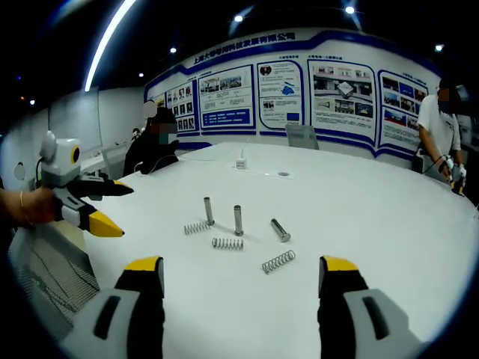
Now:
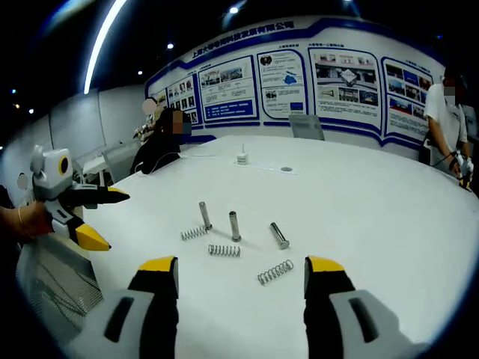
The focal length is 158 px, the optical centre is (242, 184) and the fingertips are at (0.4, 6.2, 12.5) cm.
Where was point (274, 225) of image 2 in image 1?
[274, 221]
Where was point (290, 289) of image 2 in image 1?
[292, 278]
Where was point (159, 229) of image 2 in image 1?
[161, 225]
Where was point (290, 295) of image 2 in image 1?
[293, 282]
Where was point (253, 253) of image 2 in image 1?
[255, 245]
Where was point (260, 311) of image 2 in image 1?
[265, 298]
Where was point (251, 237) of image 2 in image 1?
[253, 232]
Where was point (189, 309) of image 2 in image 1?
[192, 300]
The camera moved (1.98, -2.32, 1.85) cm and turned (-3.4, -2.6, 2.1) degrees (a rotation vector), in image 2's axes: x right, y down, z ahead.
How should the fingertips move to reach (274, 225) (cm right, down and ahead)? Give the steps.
In image 1: (274, 221)
Lens distortion: small
With the camera's turn undone = (274, 221) rotated by (3.4, 2.6, -2.1) degrees = (282, 210)
Shift in y = 210 - 225 = -15 px
Pixels from centre = 210 - 184 = 26 px
Depth = (focal length * move down - pixels from centre * move ahead) / shift = (158 * (-2.32) - 26 * 1.85) / (-15) = (-366.56 - 48.1) / (-15) = -414.66 / (-15) = 27.6 cm
Right of the camera ~ 5.8 cm
Down from the camera ~ 7.4 cm
Offset = (right, down, depth) - fingertips = (5.8, 7.4, 27.6) - (0.4, 6.2, 12.5) = (5.4, 1.2, 15.1) cm
Between the fingers? no
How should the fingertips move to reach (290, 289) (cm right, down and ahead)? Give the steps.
In image 1: (292, 278)
Lens distortion: too large to triangulate
Depth ~ 16.9 cm
Right of the camera ~ 6.3 cm
Down from the camera ~ 14.0 cm
Offset = (right, down, depth) - fingertips = (6.3, 14.0, 16.9) - (0.4, 6.2, 12.5) = (5.9, 7.8, 4.4) cm
Between the fingers? no
